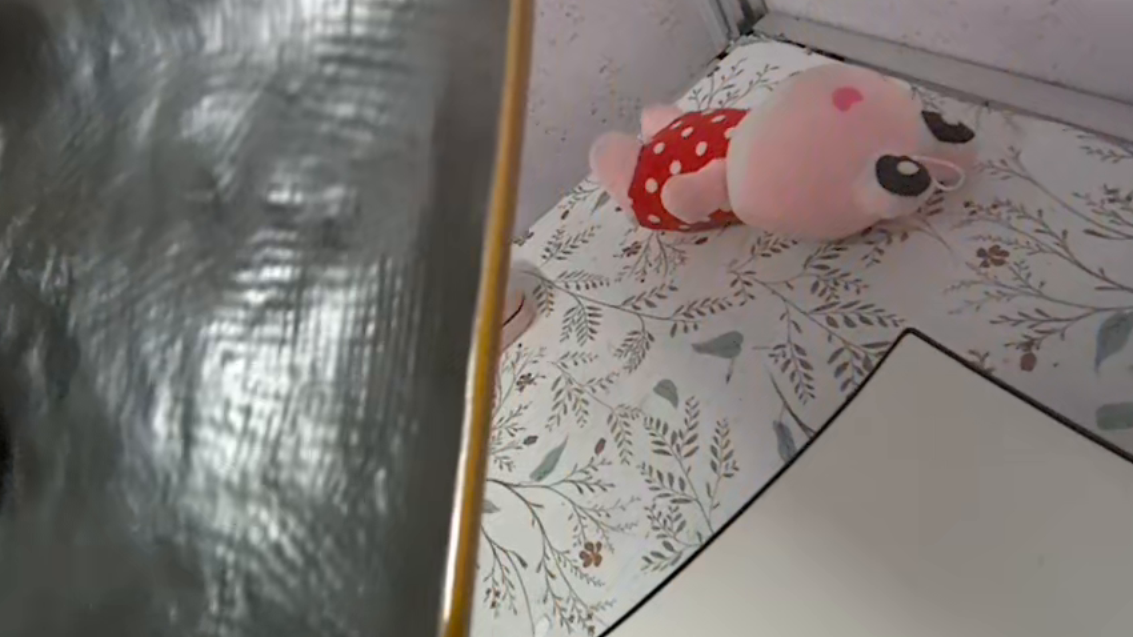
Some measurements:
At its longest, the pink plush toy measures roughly 7.3 in.
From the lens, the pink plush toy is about 18.3 in away.
